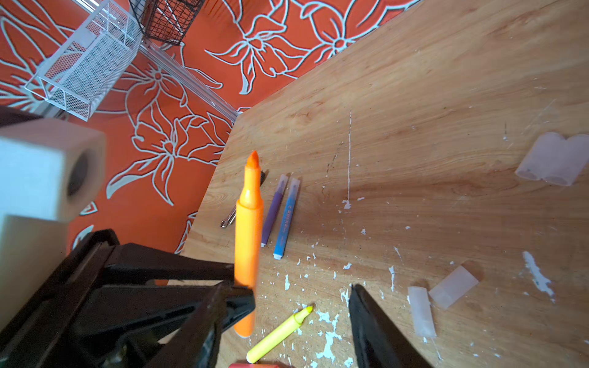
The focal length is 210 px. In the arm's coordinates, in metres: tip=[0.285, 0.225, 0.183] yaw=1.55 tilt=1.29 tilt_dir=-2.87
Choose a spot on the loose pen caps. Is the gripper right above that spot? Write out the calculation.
Loose pen caps: at (422, 310)
Spot straight below the gripper: (413, 327)
Offset right in the picture ≈ 0.012 m
Offset up in the picture ≈ 0.011 m
Picture right, in the arm's axes = (cos(yaw), sin(yaw)) = (cos(1.55), sin(1.55)) = (0.021, 1.000)
Picture up, in the arm's axes = (-sin(yaw), cos(yaw)) = (-1.000, 0.021)
Move = offset right * picture right + offset up * picture up = 0.012 * (0.021, 1.000) + 0.011 * (-1.000, 0.021) = (-0.011, 0.012) m
New position = tip + move = (0.285, 0.225) + (-0.011, 0.012) = (0.274, 0.237) m
Distance to move = sqrt((-0.011)^2 + 0.012^2) = 0.016 m
Lined up (within 0.02 m)? 0.016 < 0.02, so yes
